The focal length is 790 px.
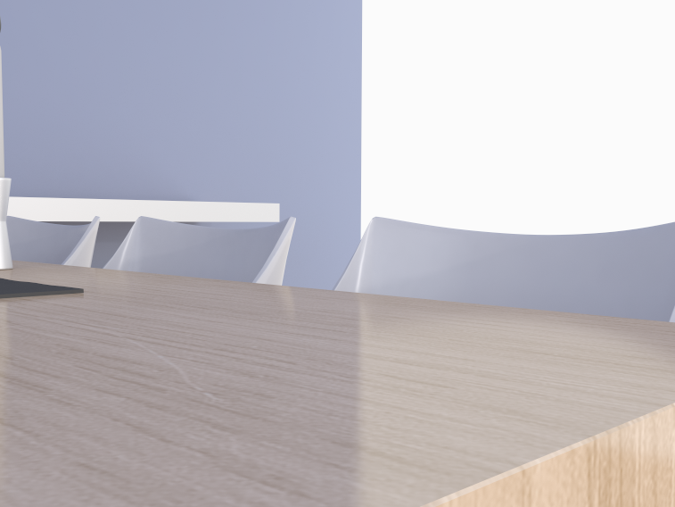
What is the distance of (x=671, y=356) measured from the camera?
41 cm

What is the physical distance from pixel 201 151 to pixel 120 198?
1.24 feet

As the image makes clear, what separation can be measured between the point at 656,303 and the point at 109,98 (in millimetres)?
2260

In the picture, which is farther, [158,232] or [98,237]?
[98,237]

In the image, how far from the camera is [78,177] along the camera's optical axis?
2618mm

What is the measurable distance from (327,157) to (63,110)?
120 cm

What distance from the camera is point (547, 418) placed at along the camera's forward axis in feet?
0.92

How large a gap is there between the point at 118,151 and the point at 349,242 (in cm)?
118

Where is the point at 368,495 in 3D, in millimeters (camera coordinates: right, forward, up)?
(8, 203, -62)

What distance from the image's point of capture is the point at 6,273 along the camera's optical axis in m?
1.00

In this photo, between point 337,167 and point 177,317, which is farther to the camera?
point 337,167

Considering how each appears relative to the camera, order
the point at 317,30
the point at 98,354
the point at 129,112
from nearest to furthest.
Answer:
the point at 98,354, the point at 129,112, the point at 317,30

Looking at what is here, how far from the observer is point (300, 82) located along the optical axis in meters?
3.29

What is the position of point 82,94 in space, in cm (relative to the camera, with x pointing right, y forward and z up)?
(-84, 262, 53)

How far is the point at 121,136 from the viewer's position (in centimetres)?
272

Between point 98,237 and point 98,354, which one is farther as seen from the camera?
point 98,237

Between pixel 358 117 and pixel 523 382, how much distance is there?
328cm

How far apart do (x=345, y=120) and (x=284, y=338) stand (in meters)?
3.09

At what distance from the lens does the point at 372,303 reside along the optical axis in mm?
659

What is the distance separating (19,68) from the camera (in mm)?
2464

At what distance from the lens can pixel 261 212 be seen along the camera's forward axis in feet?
8.45

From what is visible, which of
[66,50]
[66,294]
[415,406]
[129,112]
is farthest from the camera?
[129,112]

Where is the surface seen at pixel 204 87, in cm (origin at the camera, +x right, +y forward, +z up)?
(-50, 296, 62)
